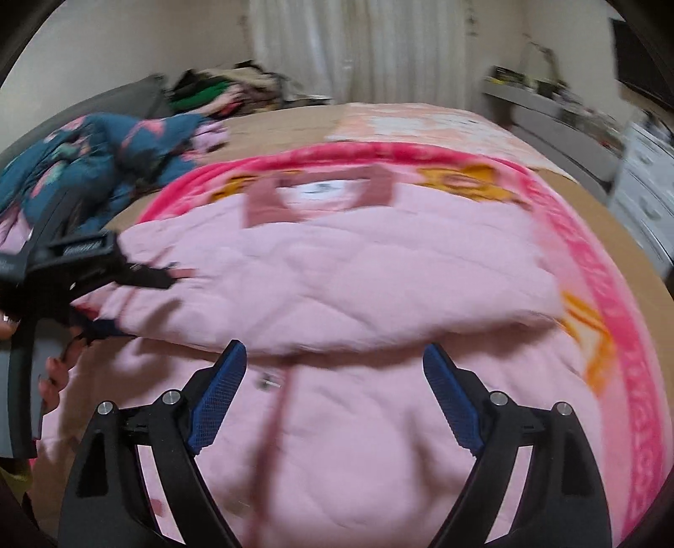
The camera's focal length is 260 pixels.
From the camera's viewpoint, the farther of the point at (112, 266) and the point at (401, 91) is the point at (401, 91).
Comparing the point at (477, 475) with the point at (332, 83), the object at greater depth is the point at (332, 83).
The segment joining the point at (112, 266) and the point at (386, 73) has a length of two hundred sixty-eight centimetres.
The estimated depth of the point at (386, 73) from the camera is one hundred eighty-seven centimetres.
